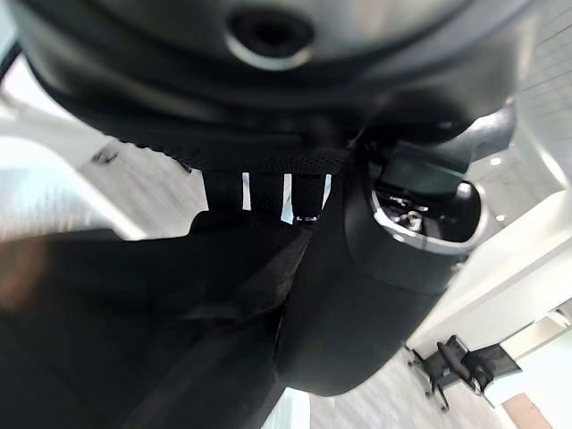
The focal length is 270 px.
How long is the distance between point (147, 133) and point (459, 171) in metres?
0.074

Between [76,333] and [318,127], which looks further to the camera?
[76,333]

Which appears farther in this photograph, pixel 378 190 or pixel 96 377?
pixel 96 377

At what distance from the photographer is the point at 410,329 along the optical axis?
71 mm

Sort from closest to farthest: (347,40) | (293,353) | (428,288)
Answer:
(347,40) → (428,288) → (293,353)

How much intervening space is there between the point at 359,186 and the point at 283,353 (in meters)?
0.065

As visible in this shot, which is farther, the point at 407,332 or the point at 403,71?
the point at 407,332

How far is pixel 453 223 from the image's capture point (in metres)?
0.065

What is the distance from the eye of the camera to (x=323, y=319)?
7.4 centimetres

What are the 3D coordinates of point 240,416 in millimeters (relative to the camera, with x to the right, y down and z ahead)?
(-22, 73, 103)

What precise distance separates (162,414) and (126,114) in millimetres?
94

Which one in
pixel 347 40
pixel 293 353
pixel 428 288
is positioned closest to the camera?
pixel 347 40

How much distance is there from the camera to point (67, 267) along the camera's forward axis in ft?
0.380

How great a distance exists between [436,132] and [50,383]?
13.7cm

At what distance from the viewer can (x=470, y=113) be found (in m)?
0.057

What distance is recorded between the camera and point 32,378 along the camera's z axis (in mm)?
88

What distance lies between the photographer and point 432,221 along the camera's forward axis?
65 mm

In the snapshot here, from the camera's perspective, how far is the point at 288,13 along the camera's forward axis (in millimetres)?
41

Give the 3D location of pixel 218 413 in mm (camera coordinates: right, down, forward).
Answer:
(-29, 69, 99)

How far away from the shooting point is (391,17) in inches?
1.52

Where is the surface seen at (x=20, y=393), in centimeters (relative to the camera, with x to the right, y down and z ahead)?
(-8.9, 5.4, 8.4)

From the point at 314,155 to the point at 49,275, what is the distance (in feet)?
0.399
